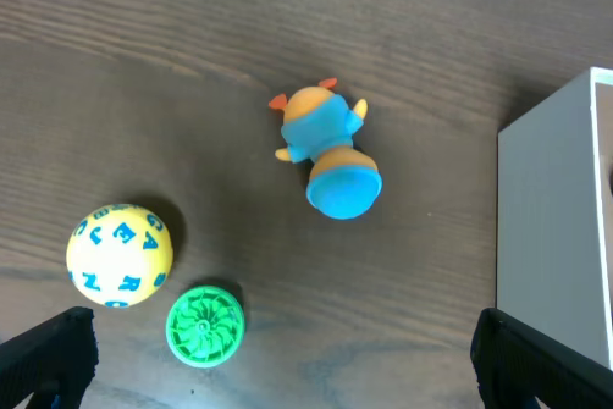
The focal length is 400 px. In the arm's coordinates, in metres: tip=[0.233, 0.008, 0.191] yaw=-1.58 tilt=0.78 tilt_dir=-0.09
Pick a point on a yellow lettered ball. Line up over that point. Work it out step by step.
Yellow lettered ball: at (120, 248)
Going straight down, the gripper lands at: (254, 323)
Offset right in the picture ≈ -0.082 m
Offset up in the picture ≈ 0.042 m
Picture right, in the arm's axes = (cos(yaw), sin(yaw)) = (cos(-1.58), sin(-1.58)) = (-0.009, -1.000)
Picture up, in the arm's axes = (-sin(yaw), cos(yaw)) = (1.000, -0.009)
Move = offset right * picture right + offset up * picture up = -0.082 * (-0.009, -1.000) + 0.042 * (1.000, -0.009) = (0.043, 0.082) m
New position = tip + move = (0.233, 0.008) + (0.043, 0.082) = (0.276, 0.090) m
Distance to move = sqrt(0.043^2 + 0.082^2) = 0.093 m
Lined up before the move (within 0.02 m)? 0.093 >= 0.02, so no
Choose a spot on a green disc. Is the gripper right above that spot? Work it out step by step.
Green disc: at (204, 327)
Going straight down, the gripper lands at: (254, 323)
Offset right in the picture ≈ -0.033 m
Offset up in the picture ≈ -0.002 m
Picture right, in the arm's axes = (cos(yaw), sin(yaw)) = (cos(-1.58), sin(-1.58)) = (-0.009, -1.000)
Picture up, in the arm's axes = (-sin(yaw), cos(yaw)) = (1.000, -0.009)
Move = offset right * picture right + offset up * picture up = -0.033 * (-0.009, -1.000) + (-0.002) * (1.000, -0.009) = (-0.002, 0.033) m
New position = tip + move = (0.233, 0.008) + (-0.002, 0.033) = (0.231, 0.041) m
Distance to move = sqrt((-0.002)^2 + 0.033^2) = 0.033 m
Lined up (within 0.02 m)? 0.033 >= 0.02, so no
